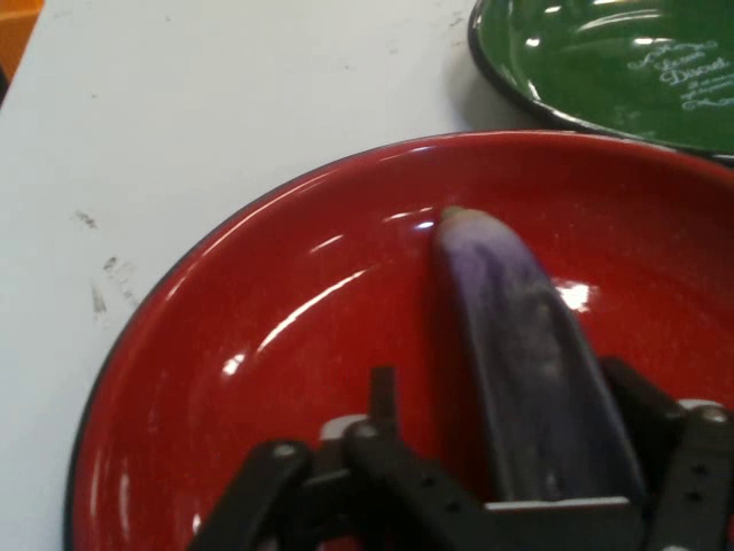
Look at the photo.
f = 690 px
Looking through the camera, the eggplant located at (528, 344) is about 7.9 inches away.
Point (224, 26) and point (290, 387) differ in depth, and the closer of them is point (290, 387).
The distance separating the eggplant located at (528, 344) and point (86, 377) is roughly 6.1 inches.
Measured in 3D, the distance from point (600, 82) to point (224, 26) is 9.1 inches.
